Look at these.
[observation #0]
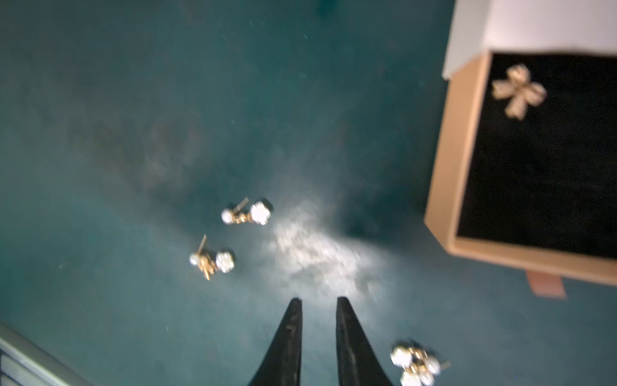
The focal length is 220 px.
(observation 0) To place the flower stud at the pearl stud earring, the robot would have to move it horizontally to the left in the image.
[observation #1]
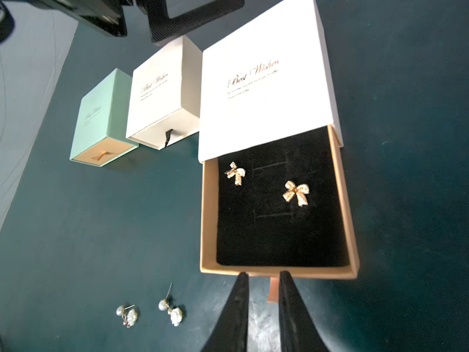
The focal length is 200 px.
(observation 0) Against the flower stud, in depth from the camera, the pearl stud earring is farther.
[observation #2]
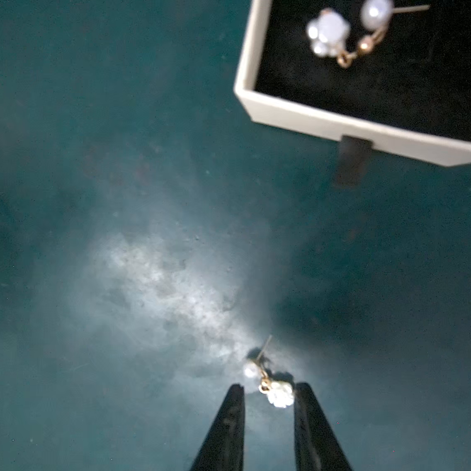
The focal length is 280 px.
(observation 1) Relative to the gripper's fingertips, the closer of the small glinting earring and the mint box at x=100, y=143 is the small glinting earring.
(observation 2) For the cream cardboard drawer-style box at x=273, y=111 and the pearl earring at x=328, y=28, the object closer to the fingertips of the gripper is the cream cardboard drawer-style box.
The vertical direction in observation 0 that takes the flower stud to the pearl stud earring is down.
